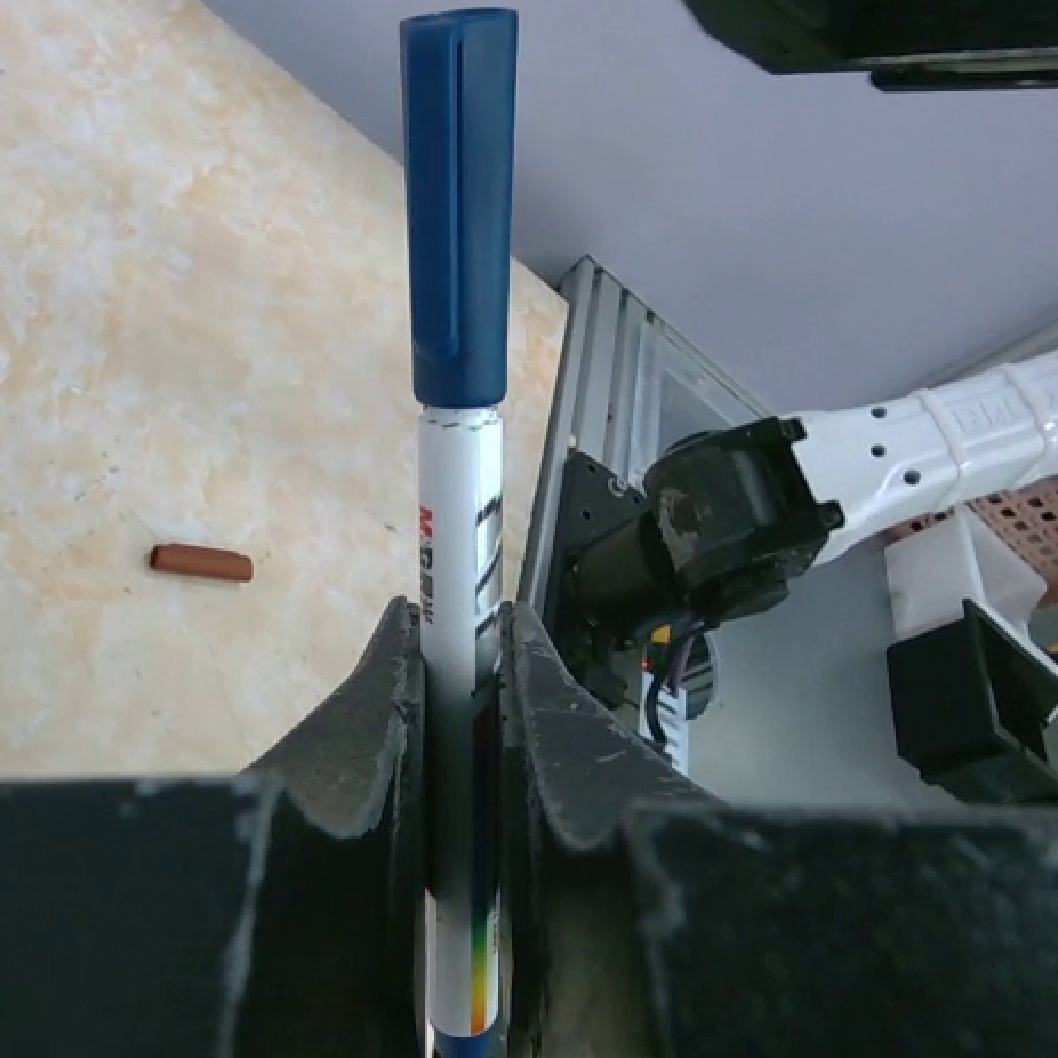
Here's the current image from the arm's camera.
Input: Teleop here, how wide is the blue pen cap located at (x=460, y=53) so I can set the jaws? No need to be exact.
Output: 10 mm
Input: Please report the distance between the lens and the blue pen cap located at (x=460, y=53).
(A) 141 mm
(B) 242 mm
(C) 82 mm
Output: C
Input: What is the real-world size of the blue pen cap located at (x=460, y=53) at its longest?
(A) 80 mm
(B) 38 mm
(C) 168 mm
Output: B
